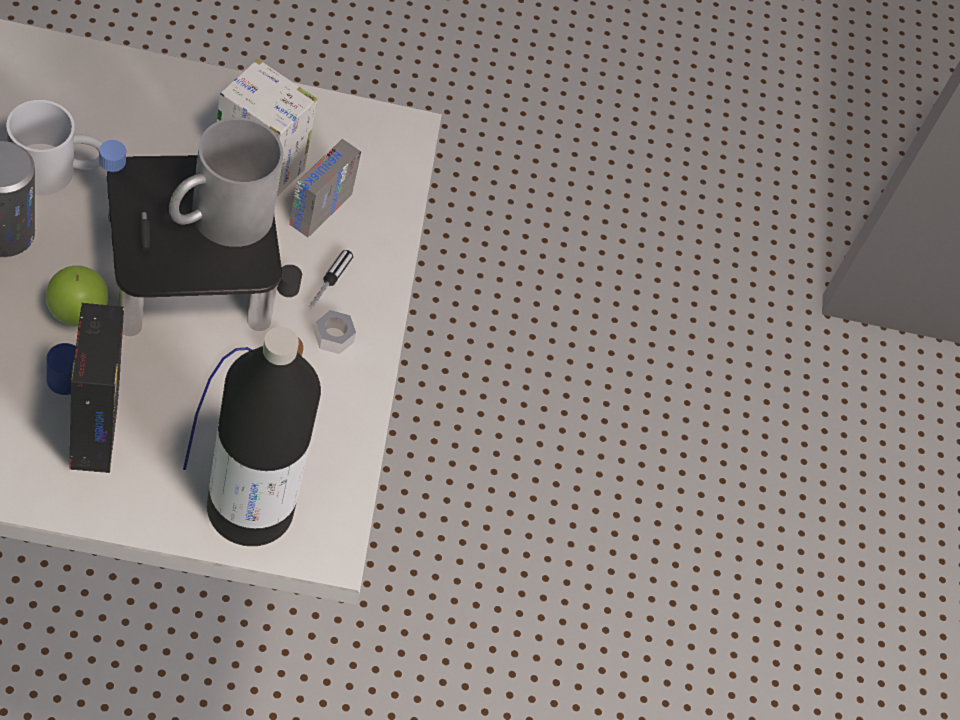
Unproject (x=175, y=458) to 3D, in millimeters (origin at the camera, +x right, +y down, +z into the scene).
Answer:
(-309, 100, 1997)

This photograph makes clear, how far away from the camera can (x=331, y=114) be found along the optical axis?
7.458 feet

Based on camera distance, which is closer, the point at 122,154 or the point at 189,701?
the point at 122,154

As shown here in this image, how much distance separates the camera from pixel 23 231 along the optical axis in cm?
206.0

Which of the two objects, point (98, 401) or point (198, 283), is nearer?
point (98, 401)

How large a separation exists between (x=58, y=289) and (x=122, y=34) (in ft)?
5.218

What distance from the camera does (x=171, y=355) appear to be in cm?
206.1

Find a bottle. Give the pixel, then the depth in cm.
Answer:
(262, 441), 178.5 cm

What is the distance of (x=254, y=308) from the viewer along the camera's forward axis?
81.31 inches

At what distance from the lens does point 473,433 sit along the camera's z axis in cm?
319.8

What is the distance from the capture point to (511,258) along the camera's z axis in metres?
3.402

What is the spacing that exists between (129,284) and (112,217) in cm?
8.5

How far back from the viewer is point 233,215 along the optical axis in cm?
199.8

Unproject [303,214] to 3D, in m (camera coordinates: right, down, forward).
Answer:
(-0.193, -0.159, 2.147)

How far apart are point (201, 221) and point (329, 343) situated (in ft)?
0.615

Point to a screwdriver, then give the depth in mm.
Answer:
(334, 273), 2136 mm

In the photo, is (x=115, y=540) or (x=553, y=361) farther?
(x=553, y=361)

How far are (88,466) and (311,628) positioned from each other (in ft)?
3.453

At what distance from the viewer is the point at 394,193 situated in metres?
2.229
